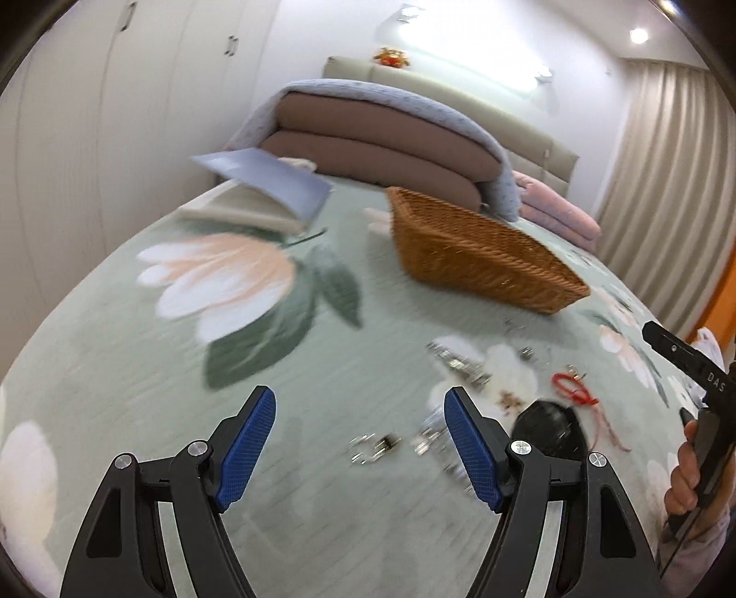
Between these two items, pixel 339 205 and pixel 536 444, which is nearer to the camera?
pixel 536 444

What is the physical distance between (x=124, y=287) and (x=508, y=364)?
0.346 meters

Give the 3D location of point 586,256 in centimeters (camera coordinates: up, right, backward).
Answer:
(29.0, 112.8, -107.8)

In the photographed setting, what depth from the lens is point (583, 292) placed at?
0.930 feet

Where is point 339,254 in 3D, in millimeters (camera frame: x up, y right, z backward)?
(66, -25, -308)

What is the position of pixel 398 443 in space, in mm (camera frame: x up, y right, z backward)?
(-72, 20, -148)

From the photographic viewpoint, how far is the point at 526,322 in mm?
300

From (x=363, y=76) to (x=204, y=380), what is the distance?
1.864 meters

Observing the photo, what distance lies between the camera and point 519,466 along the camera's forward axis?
2.49 inches

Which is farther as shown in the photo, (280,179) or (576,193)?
(576,193)

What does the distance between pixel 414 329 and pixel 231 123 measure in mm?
1867

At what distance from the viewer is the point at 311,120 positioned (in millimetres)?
575

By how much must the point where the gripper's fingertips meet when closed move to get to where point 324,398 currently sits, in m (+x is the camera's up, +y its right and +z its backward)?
(-0.014, -0.022, -0.031)

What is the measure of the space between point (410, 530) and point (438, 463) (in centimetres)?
4.4

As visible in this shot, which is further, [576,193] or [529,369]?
[576,193]

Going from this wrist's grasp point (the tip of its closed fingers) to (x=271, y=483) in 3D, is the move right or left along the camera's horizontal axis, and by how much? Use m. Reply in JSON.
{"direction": "left", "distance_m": 0.043}

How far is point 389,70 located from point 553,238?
53.44 inches

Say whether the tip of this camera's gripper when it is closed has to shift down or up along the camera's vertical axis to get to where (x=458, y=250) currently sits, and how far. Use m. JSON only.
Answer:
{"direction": "up", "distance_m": 0.095}

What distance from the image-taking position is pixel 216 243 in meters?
0.271

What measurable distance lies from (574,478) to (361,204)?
50.8cm

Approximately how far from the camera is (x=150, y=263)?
21.4cm

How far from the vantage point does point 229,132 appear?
1385mm

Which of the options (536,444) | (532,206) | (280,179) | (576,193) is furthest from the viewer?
(576,193)

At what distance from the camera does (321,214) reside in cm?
40.4

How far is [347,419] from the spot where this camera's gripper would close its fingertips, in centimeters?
3.5

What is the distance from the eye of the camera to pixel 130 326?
155 mm

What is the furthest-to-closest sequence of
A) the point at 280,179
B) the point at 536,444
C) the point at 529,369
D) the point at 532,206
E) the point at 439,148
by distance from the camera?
the point at 532,206 → the point at 439,148 → the point at 280,179 → the point at 529,369 → the point at 536,444
